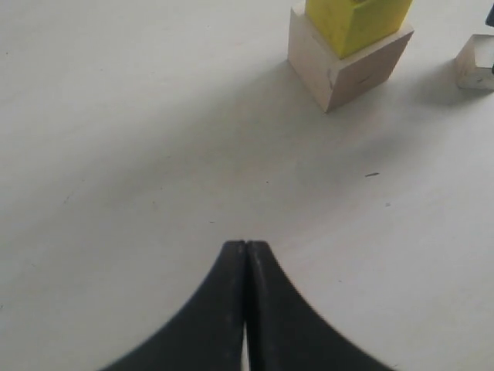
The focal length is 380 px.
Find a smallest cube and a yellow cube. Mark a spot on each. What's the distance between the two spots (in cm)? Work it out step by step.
Smallest cube: pixel (475, 62), depth ≈ 36.8 cm
Yellow cube: pixel (355, 20), depth ≈ 28.7 cm
Gap in the image plane ≈ 13.8 cm
Depth gap = 36.8 − 28.7 = 8.1 cm
Total distance = √(gap in the image plane² + depth gap²) = √(13.8² + 8.1²) = 16.0 cm
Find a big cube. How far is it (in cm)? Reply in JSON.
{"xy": [347, 65], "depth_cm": 32.7}
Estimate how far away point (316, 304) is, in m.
0.337
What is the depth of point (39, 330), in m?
0.345
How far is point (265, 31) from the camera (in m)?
0.439
